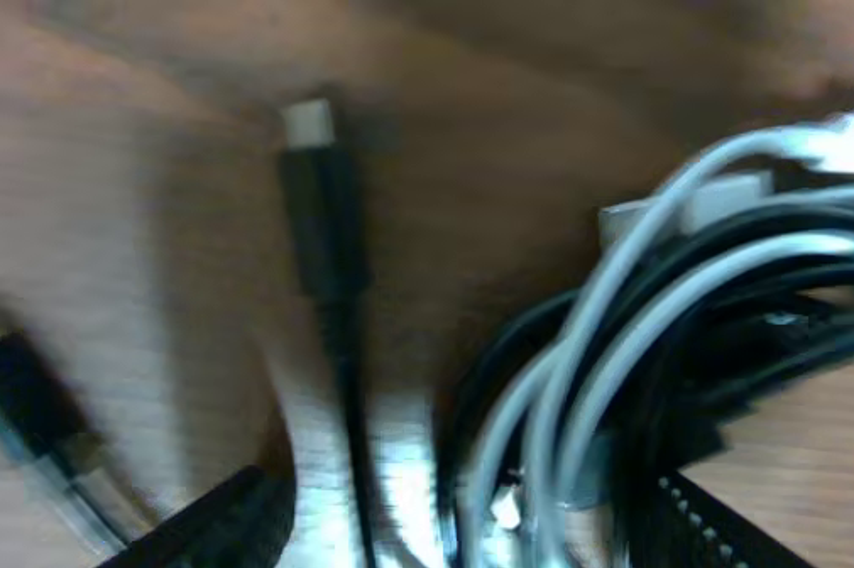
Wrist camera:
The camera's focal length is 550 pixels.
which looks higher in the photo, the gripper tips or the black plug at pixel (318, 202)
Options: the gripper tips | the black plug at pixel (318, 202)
the black plug at pixel (318, 202)
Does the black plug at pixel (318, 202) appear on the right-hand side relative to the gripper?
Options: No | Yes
No
